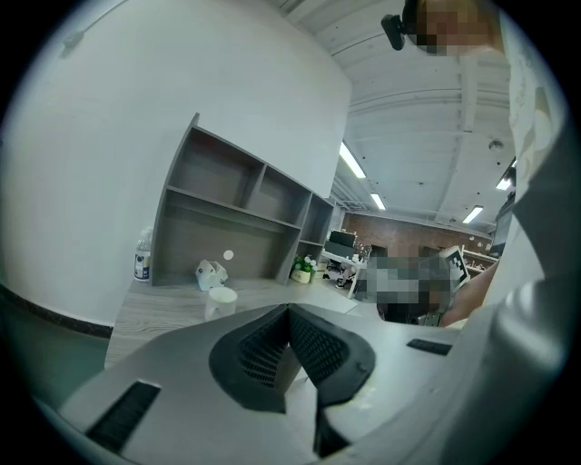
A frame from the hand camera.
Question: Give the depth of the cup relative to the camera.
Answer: 312 mm

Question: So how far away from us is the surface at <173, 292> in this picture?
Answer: 363 mm

